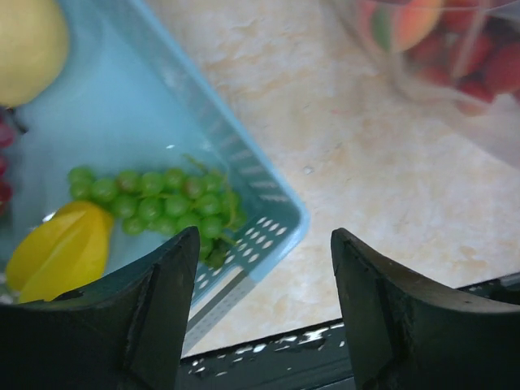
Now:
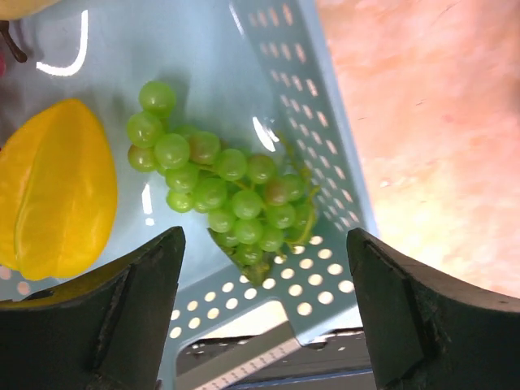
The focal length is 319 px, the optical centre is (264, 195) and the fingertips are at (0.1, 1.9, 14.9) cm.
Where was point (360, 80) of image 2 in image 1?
[254, 101]
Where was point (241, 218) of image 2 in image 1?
[177, 217]
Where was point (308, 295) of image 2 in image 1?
[256, 250]
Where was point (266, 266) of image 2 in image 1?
[225, 254]
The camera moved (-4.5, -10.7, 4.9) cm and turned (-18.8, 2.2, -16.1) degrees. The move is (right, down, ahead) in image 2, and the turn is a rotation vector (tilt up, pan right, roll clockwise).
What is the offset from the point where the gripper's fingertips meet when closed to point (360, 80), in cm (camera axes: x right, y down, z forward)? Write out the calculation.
Same point in image 1: (254, 101)
Lens distortion: small
Corrected for the turn = (254, 101) rotated by (18.8, -2.2, 16.1) degrees = (287, -29)
Disparity in y = -29 − 80 = -109 px
Pixels from centre = -29 − 195 = -224 px
Depth = (focal length × move down − pixels from centre × move ahead) / disparity = (319 × (-10.7) − (-224) × 4.9) / (-109) = (-3413.3 − (-1097.6)) / (-109) = -2315.7 / (-109) = 21.2 cm
Right of the camera = (x − centre x) × depth / focal length = (360 − 264) × 21.2 / 319 = 6.4 cm
Down from the camera = (y − centre y) × depth / focal length = (80 − 195) × 21.2 / 319 = -7.6 cm
From the fingertips = (right, down, depth) − fingertips = (6.4, -7.6, 21.2) − (0.1, 1.9, 14.9) = (6.3, -9.5, 6.3) cm
Would closing now pinch that exact spot? no
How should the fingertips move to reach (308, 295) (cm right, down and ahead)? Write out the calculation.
Same point in image 1: (256, 250)
Lens distortion: small
Corrected for the turn = (256, 250) rotated by (18.8, -2.2, 16.1) degrees = (244, 140)
Disparity in y = 140 − 295 = -155 px
Pixels from centre = 140 − 195 = -55 px
Depth = (focal length × move down − pixels from centre × move ahead) / disparity = (319 × (-10.7) − (-55) × 4.9) / (-155) = (-3413.3 − (-269.5)) / (-155) = -3143.8 / (-155) = 20.3 cm
Right of the camera = (x − centre x) × depth / focal length = (308 − 264) × 20.3 / 319 = 2.8 cm
Down from the camera = (y − centre y) × depth / focal length = (295 − 195) × 20.3 / 319 = 6.4 cm
From the fingertips = (right, down, depth) − fingertips = (2.8, 6.4, 20.3) − (0.1, 1.9, 14.9) = (2.7, 4.5, 5.4) cm
Would closing now pinch that exact spot? no
